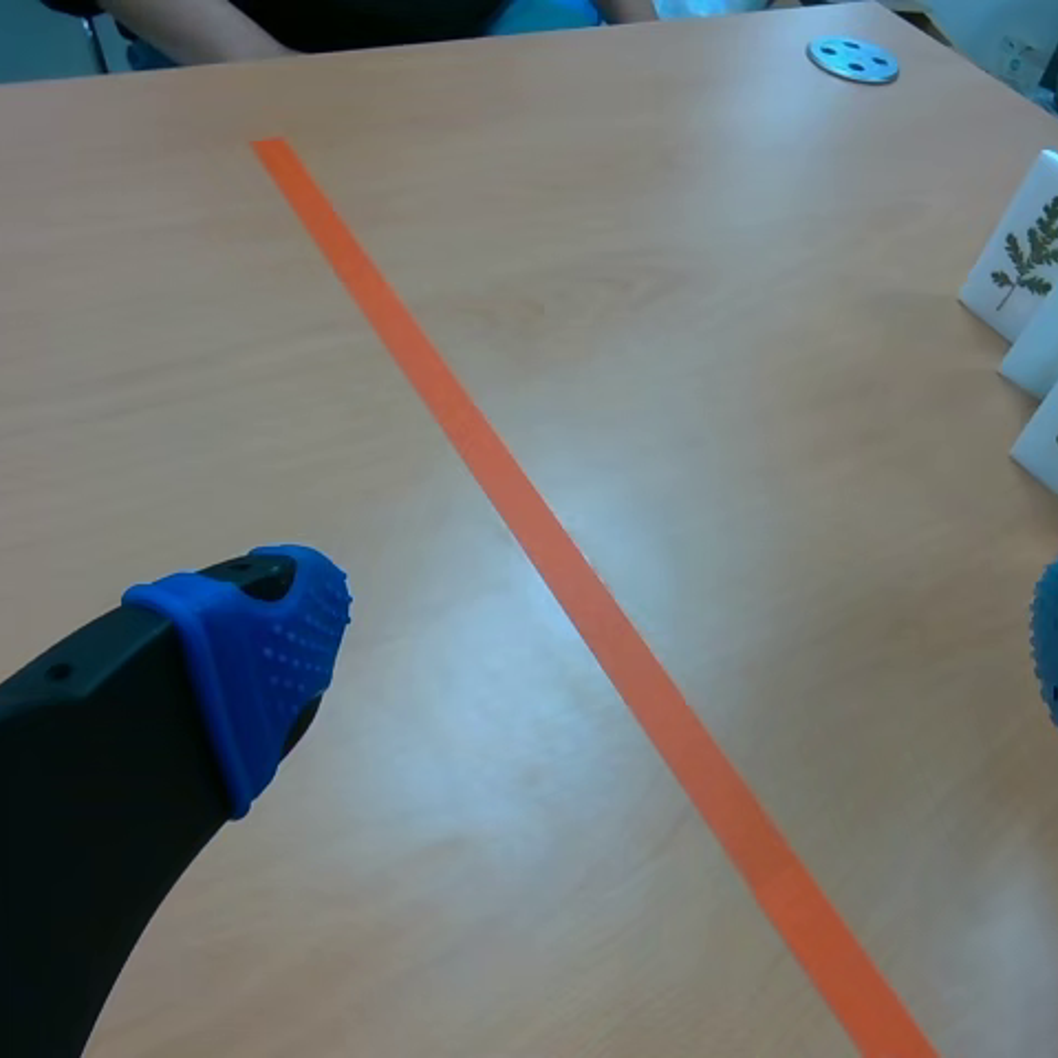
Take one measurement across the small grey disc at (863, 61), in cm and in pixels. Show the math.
Real size ≈ 7.3 cm
Edge pixels: (807, 50), (897, 68)
Size in the image = sqrt((897 - 807)^2 + (68 - 50)^2) = 92 px
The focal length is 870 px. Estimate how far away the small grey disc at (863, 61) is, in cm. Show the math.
Distance = focal length * real size / size in the image = 870 * 7.3 / 92 = 69.0 cm
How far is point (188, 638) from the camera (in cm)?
8.2
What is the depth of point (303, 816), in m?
0.266
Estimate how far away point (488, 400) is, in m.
0.385
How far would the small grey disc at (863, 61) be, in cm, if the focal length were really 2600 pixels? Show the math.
Distance = focal length * real size / size in the image = 2600 * 7.3 / 92 = 206.3 cm
